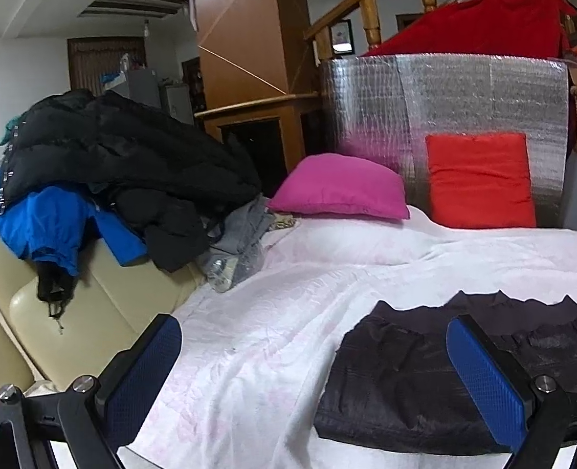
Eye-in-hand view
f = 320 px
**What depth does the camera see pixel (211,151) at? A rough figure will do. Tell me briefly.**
Looks like 86 centimetres.

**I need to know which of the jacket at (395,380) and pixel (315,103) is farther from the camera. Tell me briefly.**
My answer is pixel (315,103).

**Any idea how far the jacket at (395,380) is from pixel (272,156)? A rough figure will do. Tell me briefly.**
Best guess: 95 centimetres.

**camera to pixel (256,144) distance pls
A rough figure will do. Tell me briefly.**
Roughly 116 centimetres.

